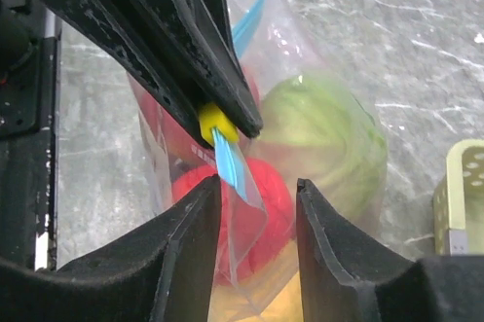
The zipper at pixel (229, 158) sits 26 mm from the gripper's fingertips.
